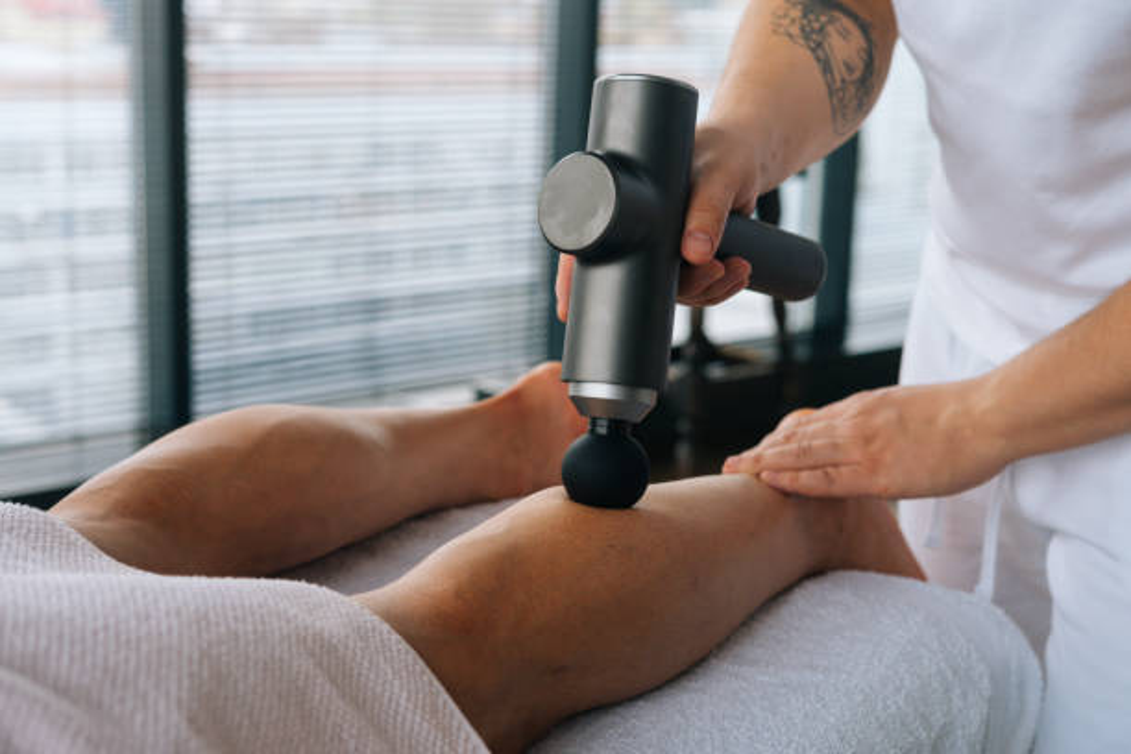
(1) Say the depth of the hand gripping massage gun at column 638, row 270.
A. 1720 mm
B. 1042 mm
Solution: B
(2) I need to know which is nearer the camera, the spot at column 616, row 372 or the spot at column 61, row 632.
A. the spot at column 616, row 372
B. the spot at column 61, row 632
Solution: B
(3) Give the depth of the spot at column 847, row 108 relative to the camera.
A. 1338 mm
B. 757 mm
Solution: A
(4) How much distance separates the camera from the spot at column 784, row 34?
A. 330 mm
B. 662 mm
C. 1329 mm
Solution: C
